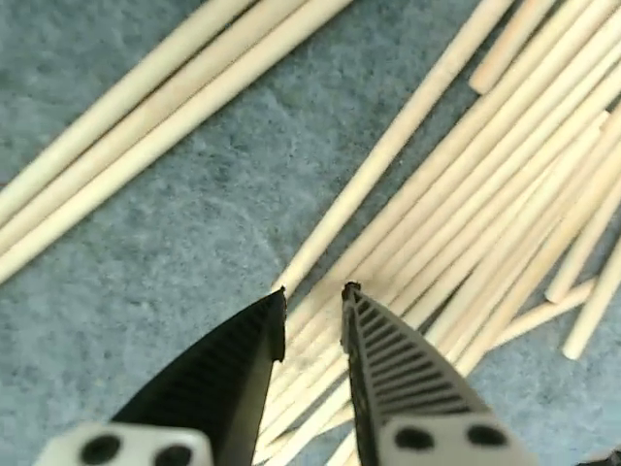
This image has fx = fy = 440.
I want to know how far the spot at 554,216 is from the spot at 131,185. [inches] I'd say 4.7 inches.
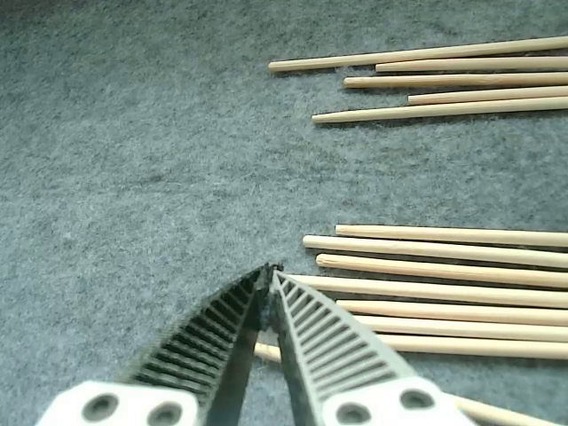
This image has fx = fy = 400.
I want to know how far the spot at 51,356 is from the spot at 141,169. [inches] I'd say 4.2 inches.
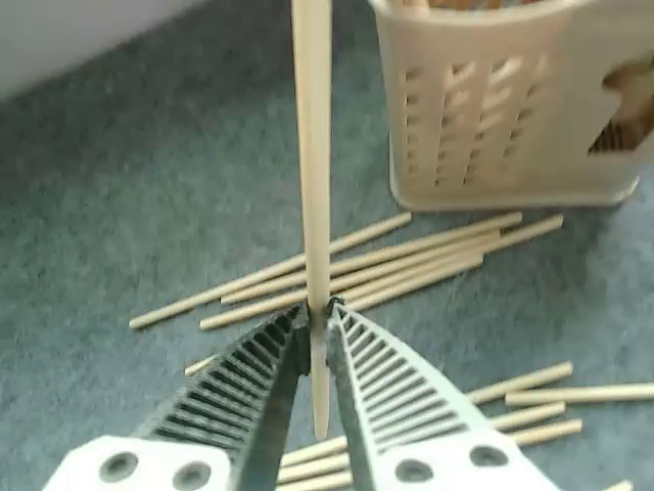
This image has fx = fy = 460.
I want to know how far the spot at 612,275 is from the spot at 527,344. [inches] I'd say 2.5 inches.
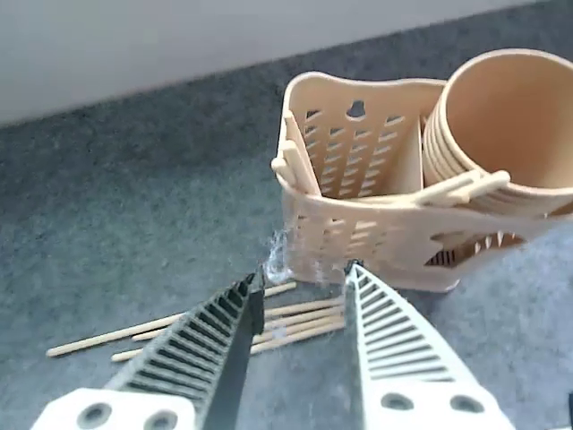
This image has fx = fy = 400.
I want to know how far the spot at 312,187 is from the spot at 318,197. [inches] I'd say 0.2 inches.
